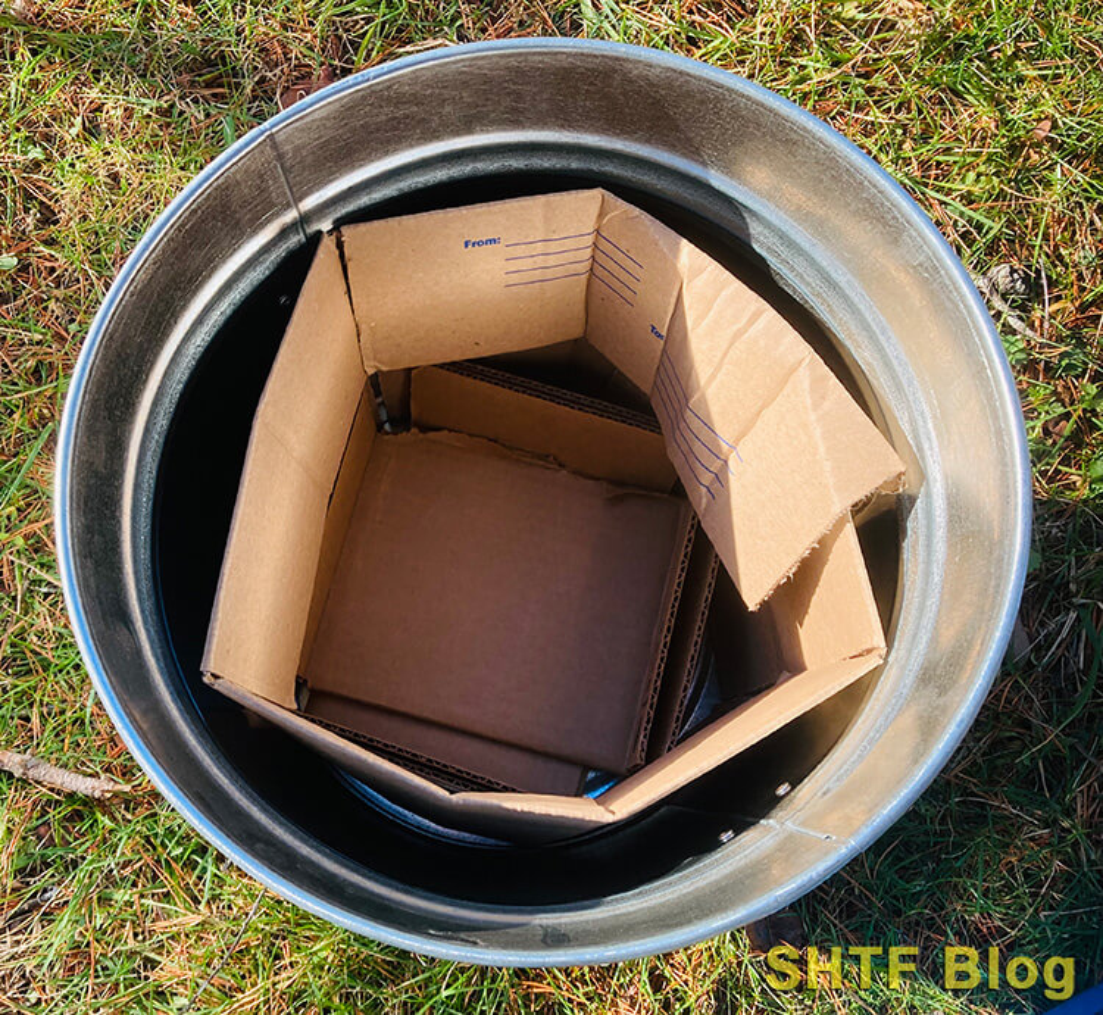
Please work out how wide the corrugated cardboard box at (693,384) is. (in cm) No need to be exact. 32 centimeters
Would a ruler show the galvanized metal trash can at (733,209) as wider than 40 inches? No
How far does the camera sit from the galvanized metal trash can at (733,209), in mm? 743 millimeters
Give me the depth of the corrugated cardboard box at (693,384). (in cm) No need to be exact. 74 centimeters
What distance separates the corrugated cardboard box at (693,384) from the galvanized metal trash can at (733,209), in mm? 91 millimeters
